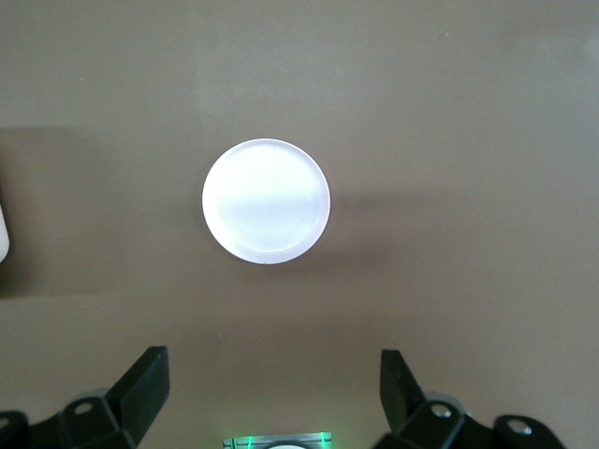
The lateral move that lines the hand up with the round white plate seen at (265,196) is 0.04 meters left.
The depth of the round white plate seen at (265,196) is 0.54 meters.
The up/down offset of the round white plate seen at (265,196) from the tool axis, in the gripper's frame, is 0.06 meters up.
